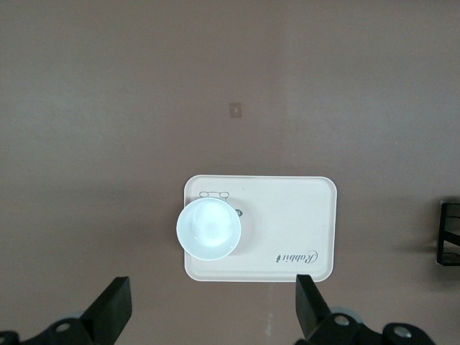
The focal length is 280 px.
[request] how far is the hand from the pale round container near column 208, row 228 at the finger tips
In inches, please. Round it.
[reply] 15
